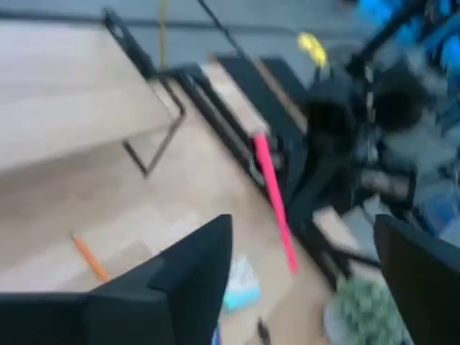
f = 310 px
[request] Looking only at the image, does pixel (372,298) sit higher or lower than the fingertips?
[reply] Lower.
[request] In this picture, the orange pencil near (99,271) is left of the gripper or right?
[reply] Left.
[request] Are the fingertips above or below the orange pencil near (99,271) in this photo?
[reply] Above.
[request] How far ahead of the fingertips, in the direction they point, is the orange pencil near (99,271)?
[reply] 10.2in forward.
